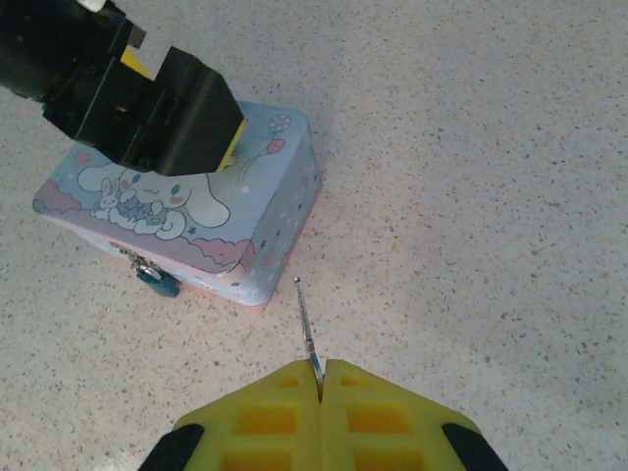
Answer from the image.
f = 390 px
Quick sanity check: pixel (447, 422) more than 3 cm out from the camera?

yes

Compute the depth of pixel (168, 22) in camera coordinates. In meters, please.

0.483 m, roughly.

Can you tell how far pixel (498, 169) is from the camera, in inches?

The camera is 12.0 in from pixel (498, 169).

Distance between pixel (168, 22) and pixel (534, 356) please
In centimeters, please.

Straight line: 53.6 cm.

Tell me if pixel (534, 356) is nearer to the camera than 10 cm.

no

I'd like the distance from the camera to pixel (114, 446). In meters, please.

0.257 m or so.

